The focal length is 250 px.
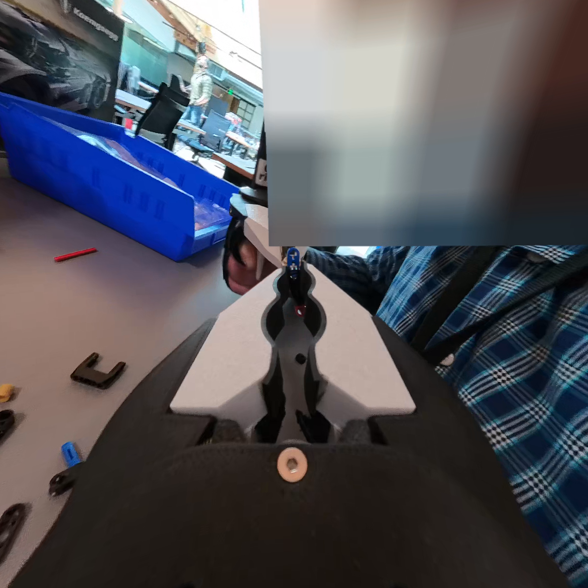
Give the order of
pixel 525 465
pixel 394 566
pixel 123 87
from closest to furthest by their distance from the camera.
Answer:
pixel 394 566 → pixel 525 465 → pixel 123 87

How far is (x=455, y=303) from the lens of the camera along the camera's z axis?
7.46 inches

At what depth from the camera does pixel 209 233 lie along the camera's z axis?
14.89 inches

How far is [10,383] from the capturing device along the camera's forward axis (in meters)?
0.159

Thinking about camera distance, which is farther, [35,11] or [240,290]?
[35,11]

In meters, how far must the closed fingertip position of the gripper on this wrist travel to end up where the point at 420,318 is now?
0.138

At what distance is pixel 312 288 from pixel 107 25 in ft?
2.100

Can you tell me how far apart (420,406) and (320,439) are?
0.188 m

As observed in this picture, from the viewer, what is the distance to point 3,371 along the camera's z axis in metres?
0.163

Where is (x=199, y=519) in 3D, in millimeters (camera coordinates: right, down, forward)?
(-16, 39, 42)

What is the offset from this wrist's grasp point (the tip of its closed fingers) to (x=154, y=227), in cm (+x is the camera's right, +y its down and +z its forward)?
(-19.3, -7.7, 19.1)

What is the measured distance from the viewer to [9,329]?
0.607 ft

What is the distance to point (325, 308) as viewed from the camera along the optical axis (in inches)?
3.83

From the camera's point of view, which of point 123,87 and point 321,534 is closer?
point 321,534

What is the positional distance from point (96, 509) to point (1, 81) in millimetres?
615

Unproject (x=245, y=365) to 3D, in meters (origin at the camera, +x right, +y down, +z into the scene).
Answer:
(-0.015, 0.022, 0.075)

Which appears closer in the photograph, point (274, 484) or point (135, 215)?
point (274, 484)

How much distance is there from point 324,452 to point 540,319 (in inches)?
6.16

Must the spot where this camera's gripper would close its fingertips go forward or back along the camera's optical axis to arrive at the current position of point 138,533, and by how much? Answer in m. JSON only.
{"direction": "back", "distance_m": 0.111}

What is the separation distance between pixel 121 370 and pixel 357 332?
200 millimetres

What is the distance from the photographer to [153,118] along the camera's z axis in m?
1.865

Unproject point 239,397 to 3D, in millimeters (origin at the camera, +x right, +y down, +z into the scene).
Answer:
(-15, 28, 66)

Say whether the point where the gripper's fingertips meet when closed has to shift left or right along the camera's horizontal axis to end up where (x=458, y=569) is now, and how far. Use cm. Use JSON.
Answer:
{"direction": "right", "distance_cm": 2.5}

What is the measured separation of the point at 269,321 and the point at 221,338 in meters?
0.020

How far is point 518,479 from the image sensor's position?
0.113 metres

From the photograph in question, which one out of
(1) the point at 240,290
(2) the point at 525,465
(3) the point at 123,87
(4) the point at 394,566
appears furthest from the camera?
(3) the point at 123,87

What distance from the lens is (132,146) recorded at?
0.491m
